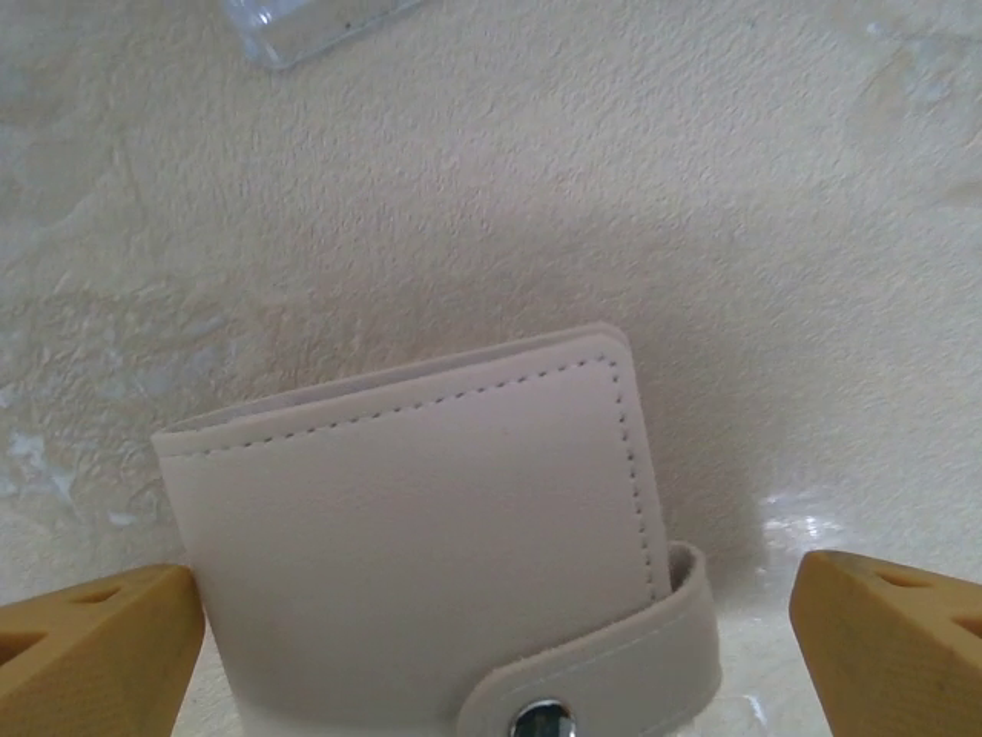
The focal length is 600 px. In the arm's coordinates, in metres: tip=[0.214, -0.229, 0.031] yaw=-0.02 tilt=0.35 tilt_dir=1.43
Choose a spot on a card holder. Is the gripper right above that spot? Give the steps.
Card holder: pixel (431, 538)
Going straight down, the gripper lands at: (490, 583)
Offset right in the picture ≈ -0.008 m
Offset up in the picture ≈ 0.013 m
Picture right, in the arm's axes = (cos(yaw), sin(yaw)) = (cos(-0.02), sin(-0.02)) = (1.000, -0.020)
Picture up, in the arm's axes = (-sin(yaw), cos(yaw)) = (0.020, 1.000)
Move = offset right * picture right + offset up * picture up = -0.008 * (1.000, -0.020) + 0.013 * (0.020, 1.000) = (-0.008, 0.013) m
Target = tip + move = (0.214, -0.229) + (-0.008, 0.013) = (0.206, -0.216) m
Distance to move = sqrt((-0.008)^2 + 0.013^2) = 0.015 m
Lined up (within 0.02 m)? 0.015 < 0.02, so yes
